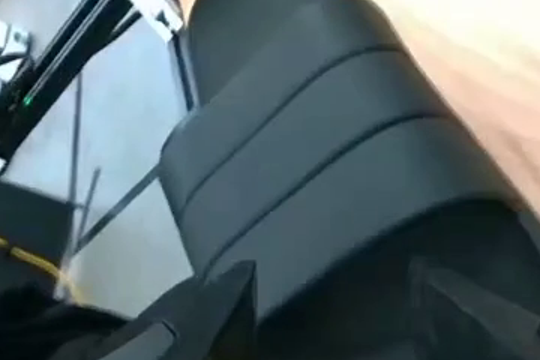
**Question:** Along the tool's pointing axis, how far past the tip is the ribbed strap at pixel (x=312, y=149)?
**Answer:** approximately 0.035 metres

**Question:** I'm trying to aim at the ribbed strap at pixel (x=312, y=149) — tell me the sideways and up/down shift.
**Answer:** left by 0.003 metres, then up by 0.020 metres

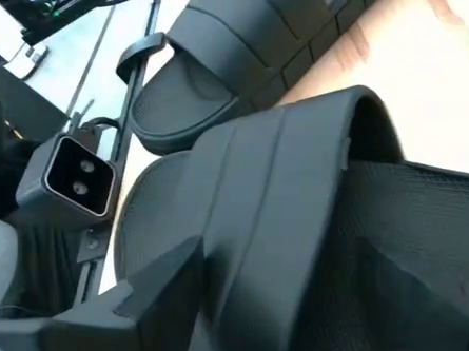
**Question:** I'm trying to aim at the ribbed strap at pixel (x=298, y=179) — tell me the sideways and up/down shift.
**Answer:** right by 0.004 metres, then up by 0.025 metres

